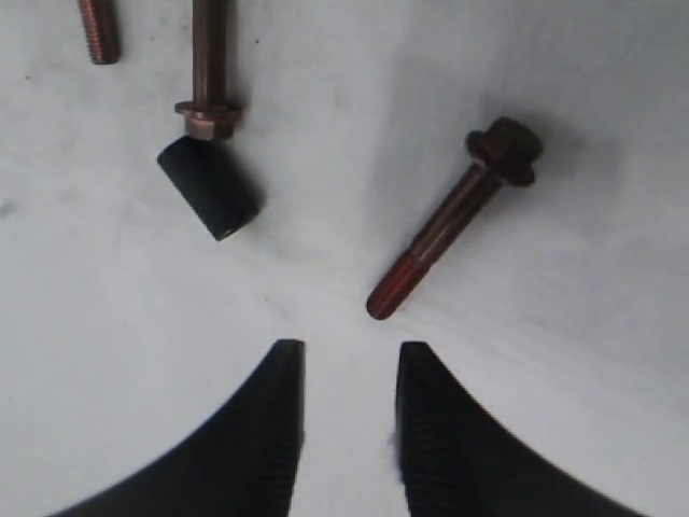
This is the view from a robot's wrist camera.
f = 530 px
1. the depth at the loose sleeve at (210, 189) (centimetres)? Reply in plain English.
The distance from the camera to the loose sleeve at (210, 189) is 16.7 centimetres.
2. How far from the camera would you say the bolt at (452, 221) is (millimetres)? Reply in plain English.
The bolt at (452, 221) appears at a camera distance of 142 millimetres.
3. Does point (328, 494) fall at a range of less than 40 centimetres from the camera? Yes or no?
yes
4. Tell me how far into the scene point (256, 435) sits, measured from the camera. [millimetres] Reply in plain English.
The camera is separated from point (256, 435) by 77 millimetres.
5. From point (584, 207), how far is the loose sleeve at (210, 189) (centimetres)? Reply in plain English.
Straight-line distance, point (584, 207) to the loose sleeve at (210, 189): 10.8 centimetres.
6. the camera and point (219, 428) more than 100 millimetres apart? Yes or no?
no
